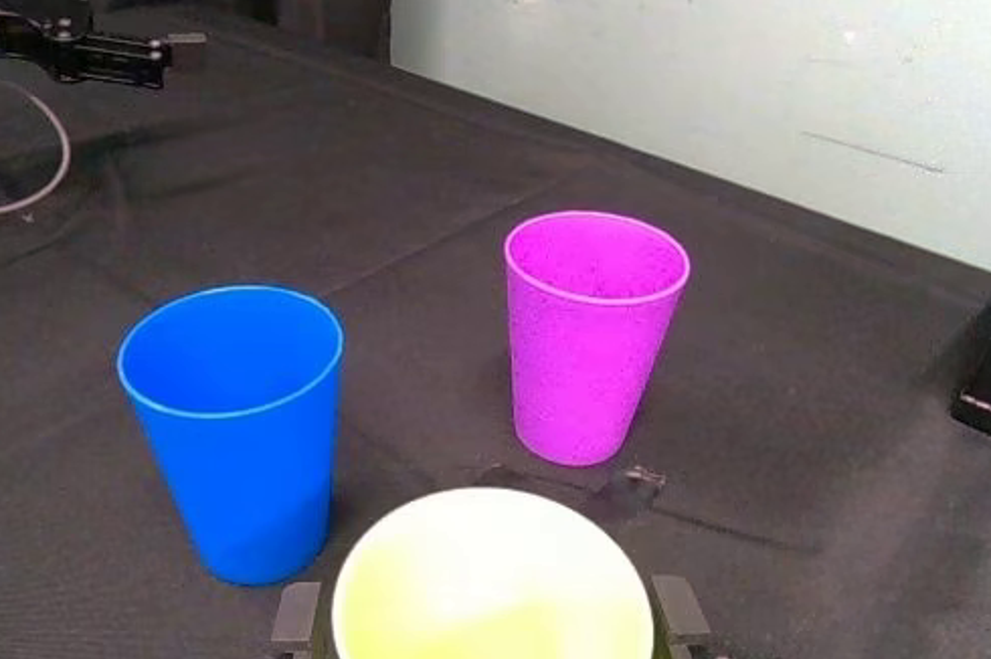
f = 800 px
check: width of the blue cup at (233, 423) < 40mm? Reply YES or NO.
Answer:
NO
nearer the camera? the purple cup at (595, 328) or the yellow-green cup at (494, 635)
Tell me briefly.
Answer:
The yellow-green cup.
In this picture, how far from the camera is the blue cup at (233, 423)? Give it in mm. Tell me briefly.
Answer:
Roughly 208mm.
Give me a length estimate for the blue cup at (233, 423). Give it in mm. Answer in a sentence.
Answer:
My estimate is 94mm.
